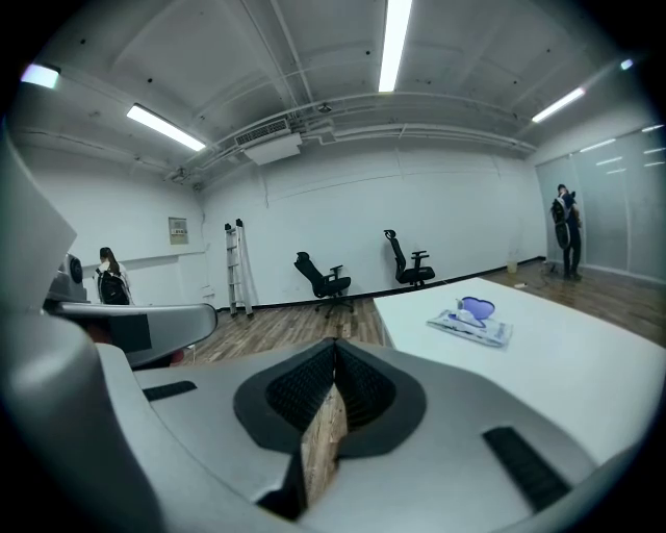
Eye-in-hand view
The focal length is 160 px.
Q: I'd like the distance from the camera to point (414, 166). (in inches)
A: ~93.7 inches
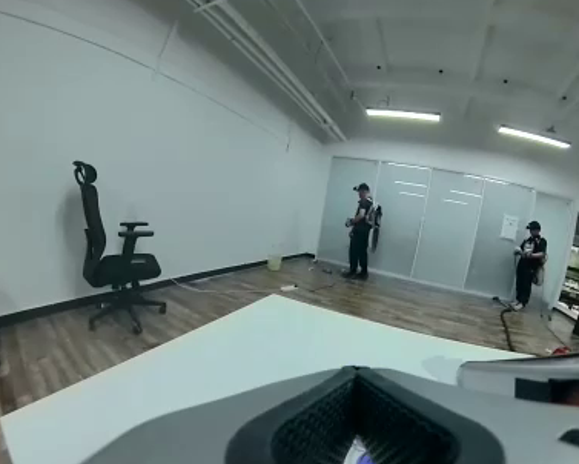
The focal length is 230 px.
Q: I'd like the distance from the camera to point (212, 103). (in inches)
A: ~101.2 inches
